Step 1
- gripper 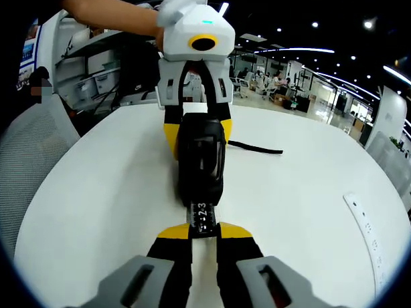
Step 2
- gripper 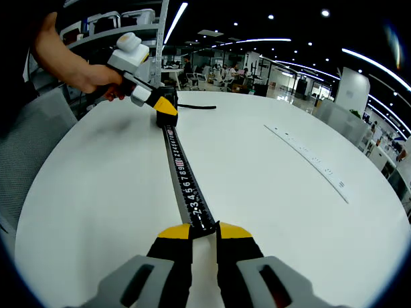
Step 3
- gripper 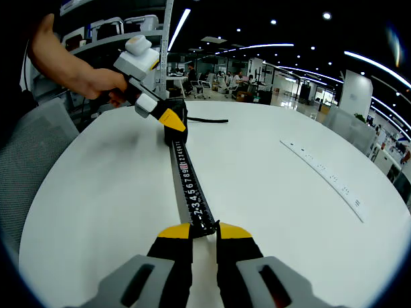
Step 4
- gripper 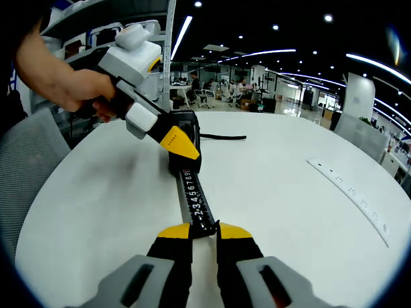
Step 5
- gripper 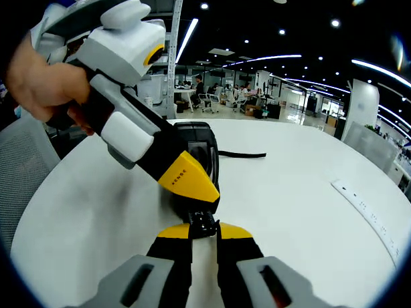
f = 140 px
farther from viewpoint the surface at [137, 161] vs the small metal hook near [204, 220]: The small metal hook near [204, 220].
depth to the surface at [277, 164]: 25.0 centimetres.
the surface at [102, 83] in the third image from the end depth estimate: 16.6 centimetres.
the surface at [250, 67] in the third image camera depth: 513.5 centimetres.
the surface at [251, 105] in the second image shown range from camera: 55.3 centimetres.
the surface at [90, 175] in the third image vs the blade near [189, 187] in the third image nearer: The blade near [189, 187] in the third image.
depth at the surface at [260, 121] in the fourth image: 52.0 centimetres.
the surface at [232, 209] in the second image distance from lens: 15.2 centimetres.
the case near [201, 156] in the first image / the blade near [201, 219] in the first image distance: 5.8 centimetres.
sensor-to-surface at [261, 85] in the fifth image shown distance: 518.0 centimetres.
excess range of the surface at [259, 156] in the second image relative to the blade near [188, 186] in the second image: 8.9 centimetres.
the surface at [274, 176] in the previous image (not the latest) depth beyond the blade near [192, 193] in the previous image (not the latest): 6.1 centimetres.
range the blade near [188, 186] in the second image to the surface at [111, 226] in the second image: 10.2 centimetres.
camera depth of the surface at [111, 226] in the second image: 11.3 centimetres.
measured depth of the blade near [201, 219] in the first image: 12.1 centimetres.
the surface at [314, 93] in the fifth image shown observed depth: 450.0 centimetres.
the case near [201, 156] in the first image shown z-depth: 12.2 centimetres.
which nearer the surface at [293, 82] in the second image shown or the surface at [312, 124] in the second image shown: The surface at [312, 124] in the second image shown.
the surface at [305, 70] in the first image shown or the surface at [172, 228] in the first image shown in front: The surface at [172, 228] in the first image shown.
